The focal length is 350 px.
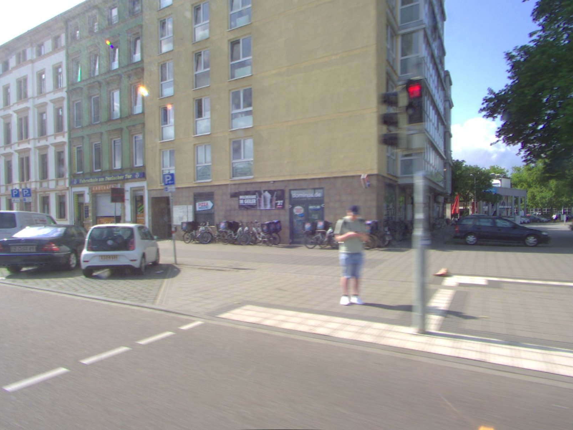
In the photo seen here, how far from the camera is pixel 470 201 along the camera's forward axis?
70975 millimetres

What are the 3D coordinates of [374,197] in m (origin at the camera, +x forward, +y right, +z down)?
(17.59, 4.34, -0.85)

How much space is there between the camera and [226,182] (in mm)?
20293

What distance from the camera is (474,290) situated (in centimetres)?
784

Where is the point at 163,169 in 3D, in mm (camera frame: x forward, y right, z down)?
(23011, -8068, -2850)

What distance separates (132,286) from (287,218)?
1102 centimetres

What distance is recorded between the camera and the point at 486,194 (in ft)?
215

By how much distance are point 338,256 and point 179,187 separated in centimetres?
1743

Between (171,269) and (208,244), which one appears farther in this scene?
(208,244)

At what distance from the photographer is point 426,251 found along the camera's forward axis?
14882mm

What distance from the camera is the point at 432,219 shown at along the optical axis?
37094 mm

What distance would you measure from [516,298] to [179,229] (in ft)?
57.4

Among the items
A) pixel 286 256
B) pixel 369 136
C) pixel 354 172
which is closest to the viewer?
pixel 369 136

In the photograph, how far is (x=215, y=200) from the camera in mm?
20847

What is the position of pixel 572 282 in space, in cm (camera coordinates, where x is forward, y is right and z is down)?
(833, 669, 152)

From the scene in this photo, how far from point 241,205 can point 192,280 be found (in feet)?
35.2

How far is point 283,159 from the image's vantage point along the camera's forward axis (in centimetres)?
1847

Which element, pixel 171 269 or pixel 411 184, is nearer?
pixel 171 269

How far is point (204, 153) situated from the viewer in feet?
69.1

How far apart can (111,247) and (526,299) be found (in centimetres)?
1005

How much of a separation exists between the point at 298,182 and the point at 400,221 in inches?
339

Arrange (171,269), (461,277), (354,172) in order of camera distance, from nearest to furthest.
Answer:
(461,277) → (171,269) → (354,172)

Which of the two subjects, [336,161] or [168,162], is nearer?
[336,161]
